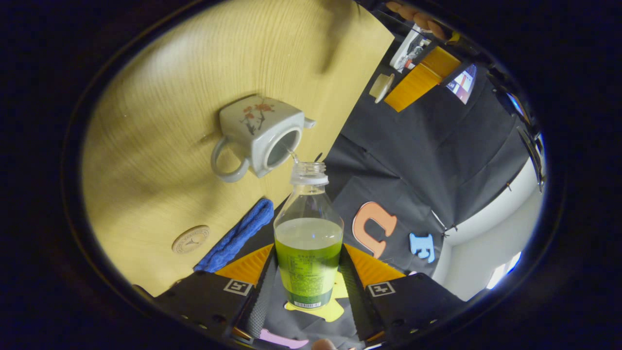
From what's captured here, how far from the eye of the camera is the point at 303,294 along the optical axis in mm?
111

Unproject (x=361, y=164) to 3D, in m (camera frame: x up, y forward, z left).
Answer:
(0.109, 0.967, -0.320)

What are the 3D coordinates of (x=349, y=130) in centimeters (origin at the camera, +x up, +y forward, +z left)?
(38.3, 100.1, -25.6)

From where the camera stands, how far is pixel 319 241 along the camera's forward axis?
109 millimetres

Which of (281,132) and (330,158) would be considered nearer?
(281,132)

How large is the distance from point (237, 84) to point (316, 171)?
0.397 feet

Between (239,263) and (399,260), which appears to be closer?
(239,263)

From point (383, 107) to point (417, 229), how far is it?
3.249ft

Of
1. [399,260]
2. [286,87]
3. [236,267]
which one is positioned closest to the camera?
[236,267]

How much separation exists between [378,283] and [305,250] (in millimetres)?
60

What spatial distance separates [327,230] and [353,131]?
3.290ft

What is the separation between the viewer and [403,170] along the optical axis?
0.974m

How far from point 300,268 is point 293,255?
16 mm

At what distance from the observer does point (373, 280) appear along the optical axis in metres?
0.073

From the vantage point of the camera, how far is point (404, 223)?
87.6 centimetres

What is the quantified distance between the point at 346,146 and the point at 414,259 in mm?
1054

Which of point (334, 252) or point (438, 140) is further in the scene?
point (438, 140)

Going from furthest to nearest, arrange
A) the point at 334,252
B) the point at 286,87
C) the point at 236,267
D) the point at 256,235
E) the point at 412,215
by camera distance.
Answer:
the point at 412,215 > the point at 256,235 > the point at 286,87 > the point at 334,252 > the point at 236,267

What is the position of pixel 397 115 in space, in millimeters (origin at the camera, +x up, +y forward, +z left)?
(431, 756, -511)

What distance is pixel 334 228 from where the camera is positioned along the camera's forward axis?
0.387 ft

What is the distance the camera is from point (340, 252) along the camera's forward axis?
13.0cm

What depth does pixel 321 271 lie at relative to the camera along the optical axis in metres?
0.109

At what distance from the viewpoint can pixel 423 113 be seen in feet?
2.522
